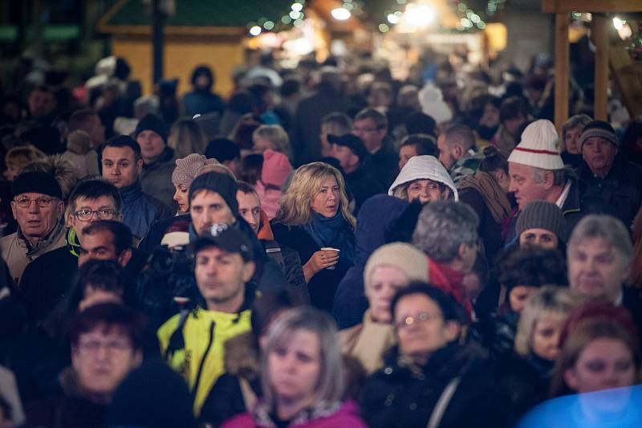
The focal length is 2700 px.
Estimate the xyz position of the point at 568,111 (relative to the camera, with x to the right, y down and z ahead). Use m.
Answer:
(2.48, -1.03, 27.05)

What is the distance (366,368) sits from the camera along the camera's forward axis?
12180 mm

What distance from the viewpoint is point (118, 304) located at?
12031 millimetres

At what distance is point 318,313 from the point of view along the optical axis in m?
11.1

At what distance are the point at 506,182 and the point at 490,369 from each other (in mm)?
8067

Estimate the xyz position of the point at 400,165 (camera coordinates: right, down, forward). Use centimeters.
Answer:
(64, -40, 2189)

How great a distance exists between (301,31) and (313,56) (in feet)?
78.4

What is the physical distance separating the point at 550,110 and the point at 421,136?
862 cm

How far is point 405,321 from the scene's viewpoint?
11.8m

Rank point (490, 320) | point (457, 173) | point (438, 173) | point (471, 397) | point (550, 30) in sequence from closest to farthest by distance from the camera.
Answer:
1. point (471, 397)
2. point (490, 320)
3. point (438, 173)
4. point (457, 173)
5. point (550, 30)

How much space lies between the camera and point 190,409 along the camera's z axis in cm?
1132

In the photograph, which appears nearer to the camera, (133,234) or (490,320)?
(490,320)

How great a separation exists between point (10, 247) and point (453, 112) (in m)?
16.7

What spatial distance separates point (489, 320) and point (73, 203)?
4.24m

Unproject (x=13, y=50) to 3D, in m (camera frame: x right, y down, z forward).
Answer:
(-8.18, -4.33, 71.81)

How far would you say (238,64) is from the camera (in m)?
58.7

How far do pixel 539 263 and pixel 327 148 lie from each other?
37.2ft

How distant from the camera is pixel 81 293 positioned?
13508 mm

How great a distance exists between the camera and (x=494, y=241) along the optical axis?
59.4ft

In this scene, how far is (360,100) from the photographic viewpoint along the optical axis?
110 ft

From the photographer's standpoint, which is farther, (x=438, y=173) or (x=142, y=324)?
(x=438, y=173)

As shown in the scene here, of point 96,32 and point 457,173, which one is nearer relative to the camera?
point 457,173

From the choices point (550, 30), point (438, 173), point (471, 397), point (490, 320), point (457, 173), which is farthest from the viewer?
point (550, 30)
